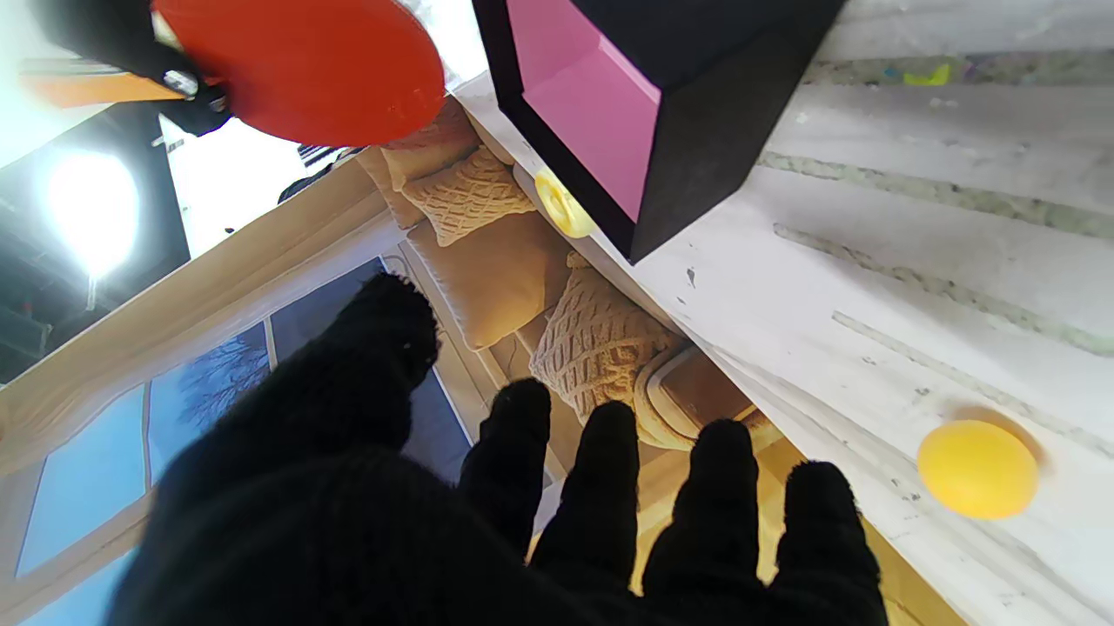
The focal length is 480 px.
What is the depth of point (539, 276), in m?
0.721
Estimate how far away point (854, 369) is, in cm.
27.1
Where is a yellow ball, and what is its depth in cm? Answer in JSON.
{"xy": [976, 470], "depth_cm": 19.3}
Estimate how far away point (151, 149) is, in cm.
376.3
